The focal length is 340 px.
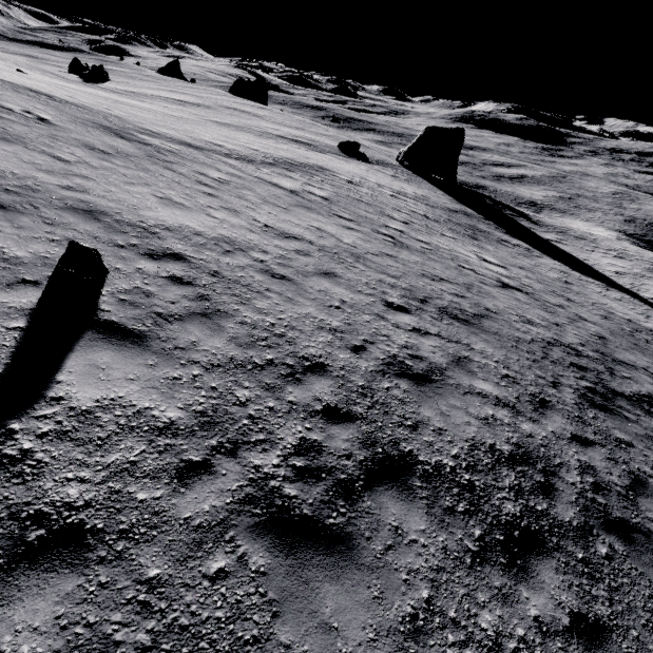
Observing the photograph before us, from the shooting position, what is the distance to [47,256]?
5.92 m

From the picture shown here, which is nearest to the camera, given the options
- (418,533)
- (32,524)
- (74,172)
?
(32,524)

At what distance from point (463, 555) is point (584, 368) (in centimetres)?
913

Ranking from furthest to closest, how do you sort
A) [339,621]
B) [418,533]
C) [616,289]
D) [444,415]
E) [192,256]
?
[616,289] > [192,256] > [444,415] > [418,533] > [339,621]

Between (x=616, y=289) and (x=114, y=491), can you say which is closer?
(x=114, y=491)

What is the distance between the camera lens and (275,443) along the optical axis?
4773 millimetres

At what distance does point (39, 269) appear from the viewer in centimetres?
562

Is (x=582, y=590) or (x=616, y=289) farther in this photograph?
(x=616, y=289)

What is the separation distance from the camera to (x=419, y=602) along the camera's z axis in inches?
154

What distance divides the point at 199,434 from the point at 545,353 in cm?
1057

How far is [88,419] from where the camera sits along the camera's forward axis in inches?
157

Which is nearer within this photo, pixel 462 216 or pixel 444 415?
pixel 444 415

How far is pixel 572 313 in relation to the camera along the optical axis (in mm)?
15350

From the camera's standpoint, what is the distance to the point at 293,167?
2125cm

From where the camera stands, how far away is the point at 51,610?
9.04ft

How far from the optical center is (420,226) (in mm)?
18841

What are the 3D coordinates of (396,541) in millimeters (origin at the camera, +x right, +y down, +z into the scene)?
(886, 2746, 4356)

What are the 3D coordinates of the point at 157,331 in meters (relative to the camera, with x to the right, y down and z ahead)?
(-2.80, 0.08, 5.57)

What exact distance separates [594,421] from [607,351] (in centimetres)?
616

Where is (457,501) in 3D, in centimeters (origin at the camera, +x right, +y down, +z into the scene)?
(197, 264, 515)

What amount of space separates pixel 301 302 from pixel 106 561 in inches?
224

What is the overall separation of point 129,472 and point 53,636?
1.35 m

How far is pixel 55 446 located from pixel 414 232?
1646 cm
